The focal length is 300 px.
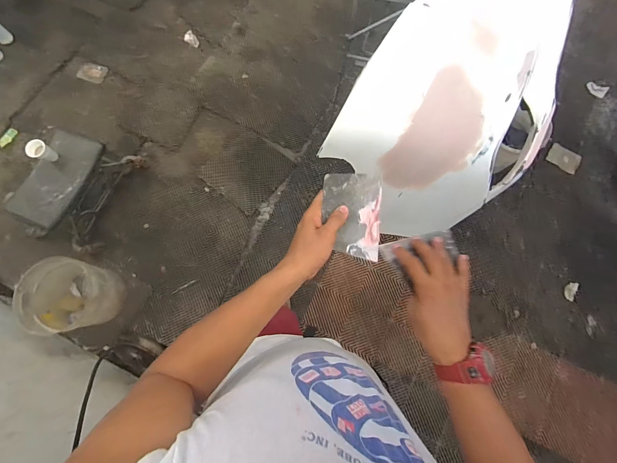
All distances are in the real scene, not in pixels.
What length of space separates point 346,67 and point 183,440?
1145 millimetres

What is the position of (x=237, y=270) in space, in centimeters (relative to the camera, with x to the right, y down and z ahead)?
(-36.6, 19.9, 155.2)

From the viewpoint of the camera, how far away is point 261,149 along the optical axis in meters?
1.73

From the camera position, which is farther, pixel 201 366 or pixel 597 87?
pixel 597 87

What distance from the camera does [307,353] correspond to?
45.3 centimetres

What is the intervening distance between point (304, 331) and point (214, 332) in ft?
3.62

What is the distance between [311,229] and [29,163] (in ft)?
6.56

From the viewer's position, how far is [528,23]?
706 mm

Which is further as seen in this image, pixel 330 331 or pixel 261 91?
pixel 261 91

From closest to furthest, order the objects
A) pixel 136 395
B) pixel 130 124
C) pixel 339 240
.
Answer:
1. pixel 136 395
2. pixel 339 240
3. pixel 130 124

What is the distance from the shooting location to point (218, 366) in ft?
1.34

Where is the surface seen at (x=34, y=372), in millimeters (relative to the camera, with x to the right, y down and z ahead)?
(-981, 504, 1082)

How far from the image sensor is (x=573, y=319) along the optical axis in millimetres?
1497

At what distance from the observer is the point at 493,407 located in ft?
1.27

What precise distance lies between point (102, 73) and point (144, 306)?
1448mm

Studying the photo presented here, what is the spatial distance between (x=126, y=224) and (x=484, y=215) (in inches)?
76.83

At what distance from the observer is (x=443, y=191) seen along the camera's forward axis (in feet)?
2.91

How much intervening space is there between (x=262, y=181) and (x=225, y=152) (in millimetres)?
283

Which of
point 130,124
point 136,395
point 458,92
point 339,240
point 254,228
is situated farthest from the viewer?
point 130,124

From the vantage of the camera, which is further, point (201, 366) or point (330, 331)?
point (330, 331)

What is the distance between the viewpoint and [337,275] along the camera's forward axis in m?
1.51

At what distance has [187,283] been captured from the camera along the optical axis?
61.00 inches

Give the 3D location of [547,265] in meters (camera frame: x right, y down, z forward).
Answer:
(1.248, 0.176, 1.579)
